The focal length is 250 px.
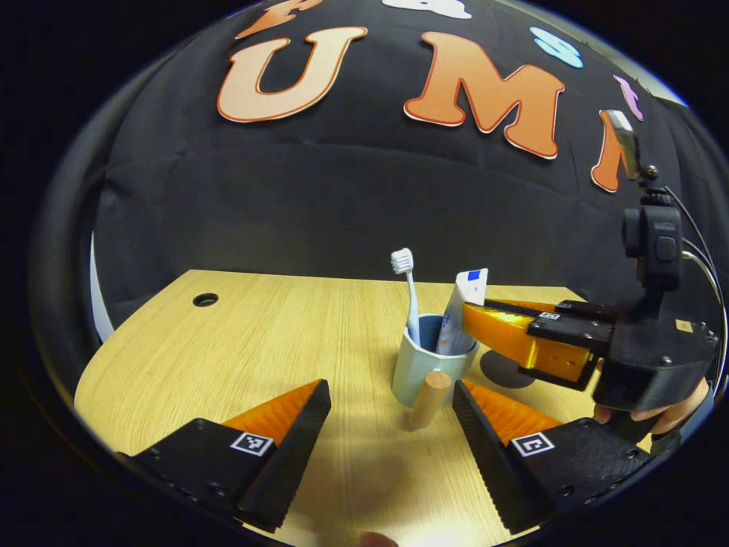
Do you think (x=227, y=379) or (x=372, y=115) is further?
(x=372, y=115)

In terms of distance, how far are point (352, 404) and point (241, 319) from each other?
0.250 m

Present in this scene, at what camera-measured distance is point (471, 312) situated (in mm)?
191

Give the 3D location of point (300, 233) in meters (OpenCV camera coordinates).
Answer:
(-0.136, -0.095, 0.494)

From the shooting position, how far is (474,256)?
53.6cm

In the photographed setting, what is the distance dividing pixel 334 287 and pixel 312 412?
1.329 feet

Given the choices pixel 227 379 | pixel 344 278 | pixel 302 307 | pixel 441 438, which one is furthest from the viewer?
pixel 344 278

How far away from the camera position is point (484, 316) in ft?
0.583

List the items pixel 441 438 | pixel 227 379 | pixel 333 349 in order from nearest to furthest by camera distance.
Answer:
pixel 441 438 → pixel 227 379 → pixel 333 349

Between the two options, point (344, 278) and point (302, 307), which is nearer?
point (302, 307)

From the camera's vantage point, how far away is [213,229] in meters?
0.470

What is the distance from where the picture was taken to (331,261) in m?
0.531

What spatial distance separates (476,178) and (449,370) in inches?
17.31

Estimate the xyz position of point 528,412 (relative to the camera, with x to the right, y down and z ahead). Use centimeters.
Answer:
(7.9, 8.0, 8.1)

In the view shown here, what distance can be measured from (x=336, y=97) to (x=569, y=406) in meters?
0.710

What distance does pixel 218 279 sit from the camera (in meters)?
0.489

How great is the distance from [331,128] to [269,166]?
5.77 inches

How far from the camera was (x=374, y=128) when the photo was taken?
391 millimetres

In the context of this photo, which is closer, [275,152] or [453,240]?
[275,152]

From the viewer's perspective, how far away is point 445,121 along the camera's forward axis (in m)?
0.373

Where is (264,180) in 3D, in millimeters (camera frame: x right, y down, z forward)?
(-207, -213, 433)

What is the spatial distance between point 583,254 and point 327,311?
762mm

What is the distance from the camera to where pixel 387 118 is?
37.8cm
